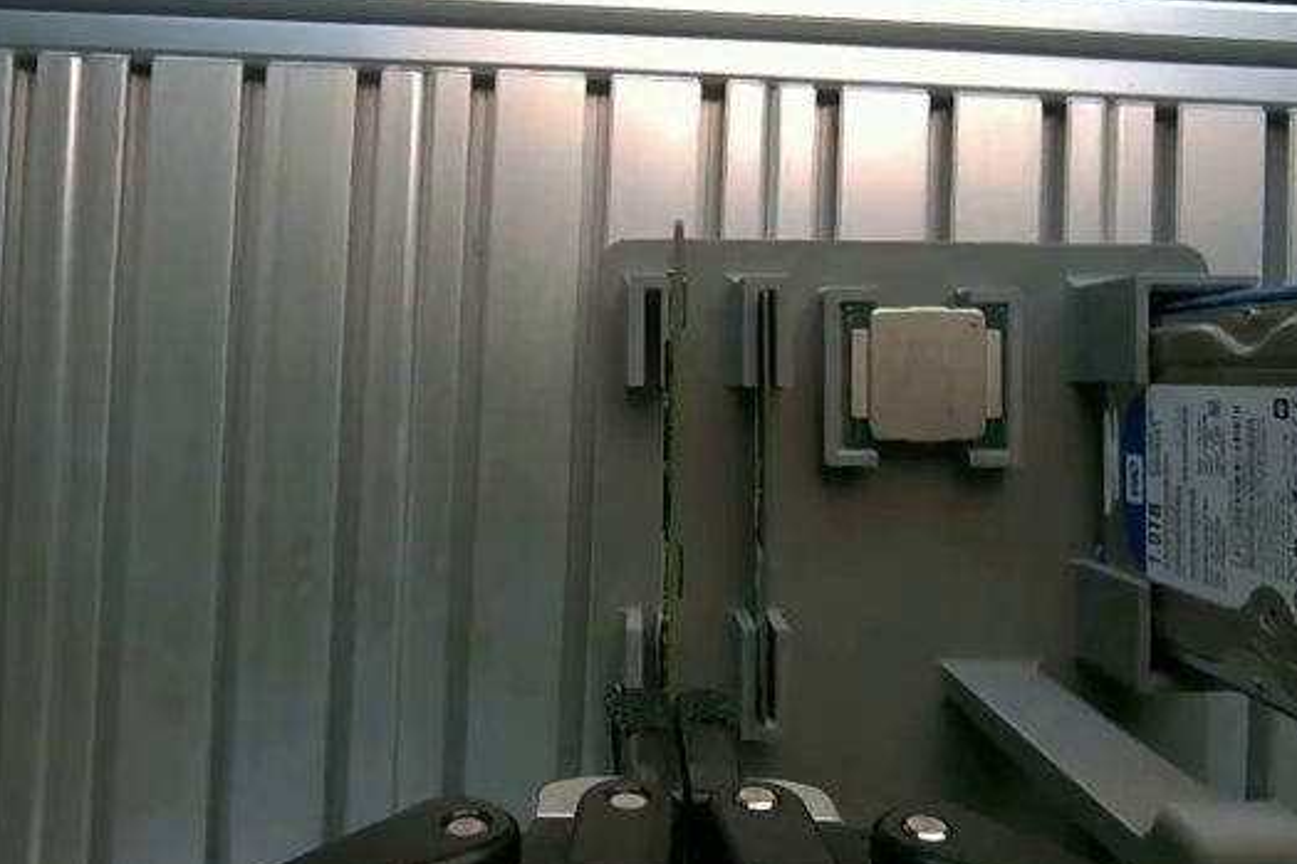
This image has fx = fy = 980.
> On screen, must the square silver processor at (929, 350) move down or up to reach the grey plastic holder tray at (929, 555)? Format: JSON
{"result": "down"}
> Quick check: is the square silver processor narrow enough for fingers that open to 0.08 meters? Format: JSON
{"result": true}
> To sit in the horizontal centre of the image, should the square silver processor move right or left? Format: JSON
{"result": "left"}
